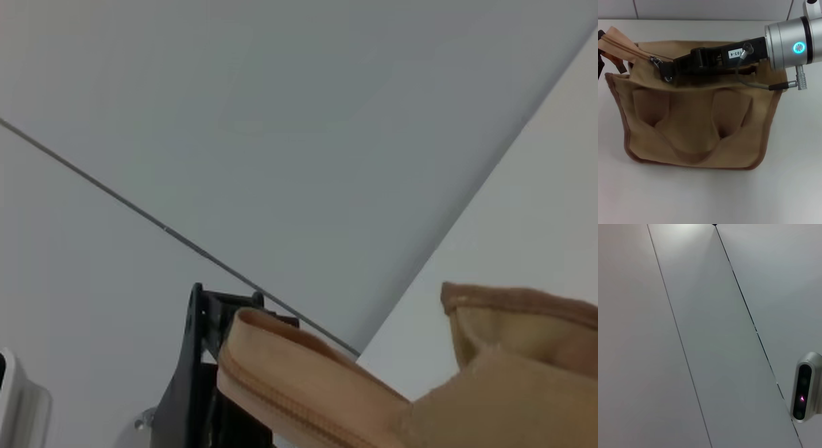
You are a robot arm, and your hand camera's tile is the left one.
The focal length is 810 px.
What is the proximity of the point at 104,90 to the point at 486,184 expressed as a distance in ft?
1.100

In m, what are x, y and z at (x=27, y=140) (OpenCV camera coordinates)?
(-0.214, -0.066, 0.635)

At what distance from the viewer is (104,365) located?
693 mm

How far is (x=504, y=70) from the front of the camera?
0.717 m

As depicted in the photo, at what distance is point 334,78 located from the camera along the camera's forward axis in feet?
2.238

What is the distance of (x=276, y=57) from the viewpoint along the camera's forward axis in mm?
666

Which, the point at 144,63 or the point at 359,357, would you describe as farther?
the point at 359,357

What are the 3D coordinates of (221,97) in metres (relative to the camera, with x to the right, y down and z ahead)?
(-0.064, -0.104, 0.663)

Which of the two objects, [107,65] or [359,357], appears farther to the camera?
[359,357]

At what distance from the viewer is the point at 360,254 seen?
72.7 centimetres

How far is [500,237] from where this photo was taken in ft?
2.151

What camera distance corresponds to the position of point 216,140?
67.1cm

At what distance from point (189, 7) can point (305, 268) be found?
0.800 feet

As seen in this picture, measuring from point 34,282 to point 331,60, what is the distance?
1.002 feet

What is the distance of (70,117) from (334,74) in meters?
0.219

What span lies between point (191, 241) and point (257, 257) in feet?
0.195

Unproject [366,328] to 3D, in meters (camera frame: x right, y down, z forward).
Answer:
(0.061, 0.095, 0.746)

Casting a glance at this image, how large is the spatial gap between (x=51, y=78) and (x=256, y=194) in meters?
0.190

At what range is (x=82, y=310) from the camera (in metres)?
0.677

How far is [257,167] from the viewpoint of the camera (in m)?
0.685
